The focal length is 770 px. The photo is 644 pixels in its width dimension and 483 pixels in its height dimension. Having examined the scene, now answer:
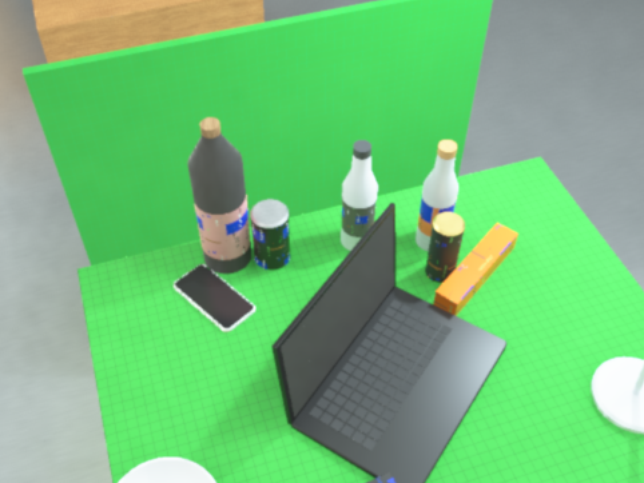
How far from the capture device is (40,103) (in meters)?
1.462

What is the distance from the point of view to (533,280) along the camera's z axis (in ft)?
4.486

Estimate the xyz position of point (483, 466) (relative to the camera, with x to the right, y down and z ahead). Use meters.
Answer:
(0.238, 0.333, 1.136)

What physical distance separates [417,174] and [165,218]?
647 millimetres

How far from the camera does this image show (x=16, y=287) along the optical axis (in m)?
2.443

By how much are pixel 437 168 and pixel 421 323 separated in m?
0.260

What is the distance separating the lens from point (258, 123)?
167.4 centimetres

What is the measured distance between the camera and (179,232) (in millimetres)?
1841

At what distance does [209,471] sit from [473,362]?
0.451m

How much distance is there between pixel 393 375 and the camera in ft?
4.014

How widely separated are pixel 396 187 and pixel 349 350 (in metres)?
0.804

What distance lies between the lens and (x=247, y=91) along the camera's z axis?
160.3 centimetres

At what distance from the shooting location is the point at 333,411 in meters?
1.179

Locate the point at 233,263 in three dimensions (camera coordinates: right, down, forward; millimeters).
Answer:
(-157, 39, 1356)

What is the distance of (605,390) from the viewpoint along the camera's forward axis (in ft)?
3.942

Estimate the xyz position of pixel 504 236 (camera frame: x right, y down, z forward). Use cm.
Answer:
(32.7, -0.8, 138.2)
